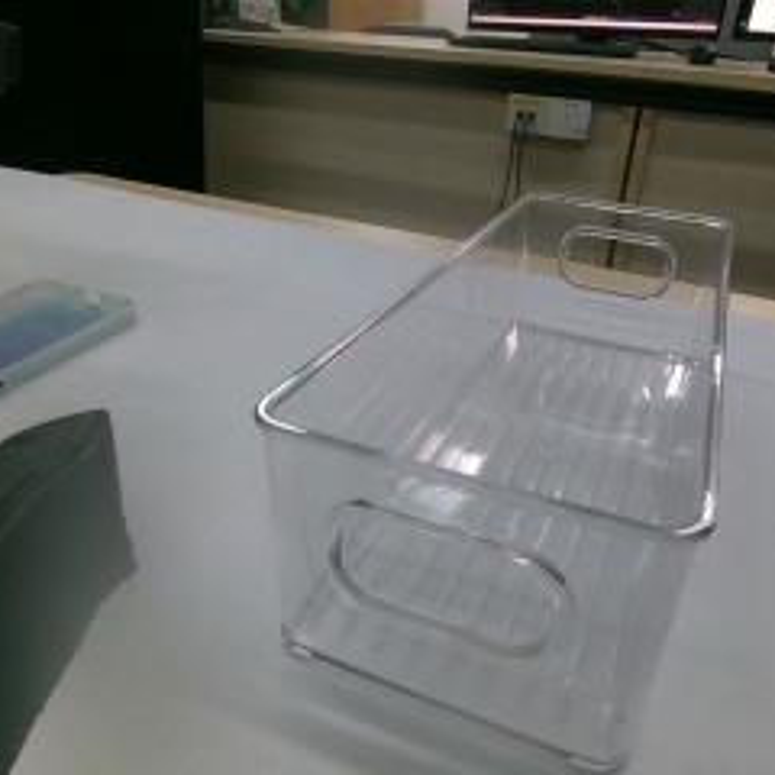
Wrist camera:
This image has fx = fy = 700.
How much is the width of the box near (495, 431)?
about 3.9 inches

